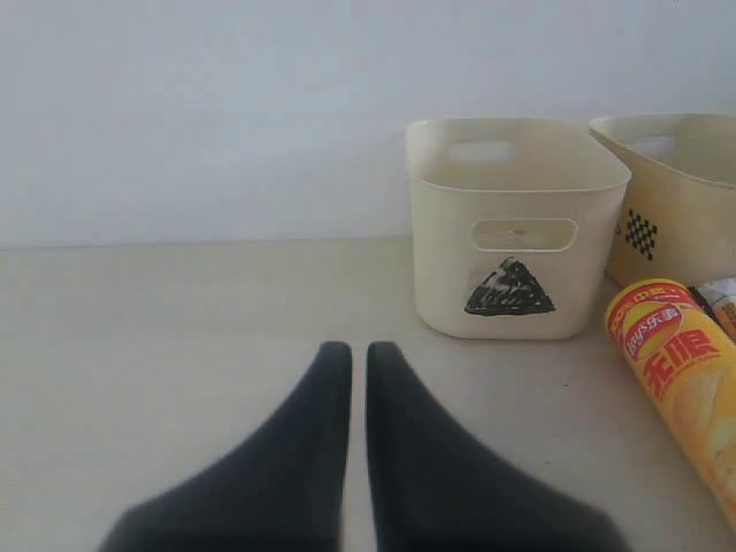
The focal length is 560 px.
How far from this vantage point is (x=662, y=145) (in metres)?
0.63

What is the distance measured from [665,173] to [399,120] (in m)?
0.27

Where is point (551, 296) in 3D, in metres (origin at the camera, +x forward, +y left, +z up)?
(0.462, -0.152, -0.037)

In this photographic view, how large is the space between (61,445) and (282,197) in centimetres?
35.6

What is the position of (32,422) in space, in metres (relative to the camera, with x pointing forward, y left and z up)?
(0.419, 0.243, -0.126)

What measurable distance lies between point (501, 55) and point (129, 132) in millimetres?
411

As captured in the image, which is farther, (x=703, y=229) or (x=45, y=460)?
(x=703, y=229)

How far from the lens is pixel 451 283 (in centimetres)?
46.8

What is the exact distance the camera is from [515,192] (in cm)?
41.6

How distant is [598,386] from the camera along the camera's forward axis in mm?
436

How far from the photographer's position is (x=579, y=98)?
61.5 cm

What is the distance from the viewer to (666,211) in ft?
1.53

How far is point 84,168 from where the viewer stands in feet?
2.14

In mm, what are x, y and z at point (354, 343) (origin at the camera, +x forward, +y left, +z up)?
(500, 9, -82)

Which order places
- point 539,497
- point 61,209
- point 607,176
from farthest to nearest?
point 61,209
point 607,176
point 539,497

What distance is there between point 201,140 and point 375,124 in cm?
19.5

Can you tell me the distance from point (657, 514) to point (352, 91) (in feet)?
1.52

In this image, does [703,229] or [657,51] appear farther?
[657,51]

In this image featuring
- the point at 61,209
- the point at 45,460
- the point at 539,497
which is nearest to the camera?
the point at 539,497

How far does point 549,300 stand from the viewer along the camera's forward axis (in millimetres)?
465

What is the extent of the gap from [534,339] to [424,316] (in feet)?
0.32

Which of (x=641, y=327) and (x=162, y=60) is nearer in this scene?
(x=641, y=327)

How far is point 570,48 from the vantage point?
1.929ft
